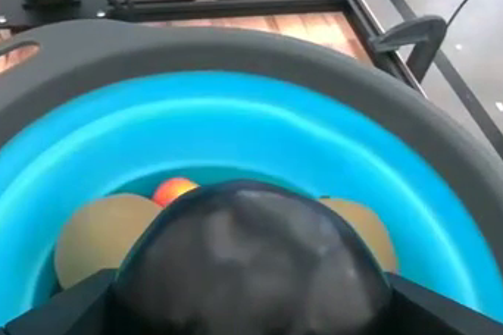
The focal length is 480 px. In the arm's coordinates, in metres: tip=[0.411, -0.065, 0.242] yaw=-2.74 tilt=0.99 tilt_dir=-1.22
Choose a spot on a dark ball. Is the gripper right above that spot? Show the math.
Dark ball: at (250, 297)
Going straight down, the gripper lands at: (254, 288)
Offset right in the picture ≈ -0.005 m
Offset up in the picture ≈ -0.014 m
Picture right, in the arm's axes = (cos(yaw), sin(yaw)) = (cos(-2.74), sin(-2.74)) = (-0.920, -0.391)
Picture up, in the arm's axes = (-sin(yaw), cos(yaw)) = (0.391, -0.920)
Move = offset right · picture right + offset up · picture up = -0.005 · (-0.920, -0.391) + (-0.014) · (0.391, -0.920) = (-0.001, 0.015) m
Target = tip + move = (0.411, -0.065) + (-0.001, 0.015) = (0.410, -0.050) m
Length of the move = √((-0.001)² + 0.015²) = 0.015 m
Lined up (within 0.02 m)? 0.015 < 0.02, so yes
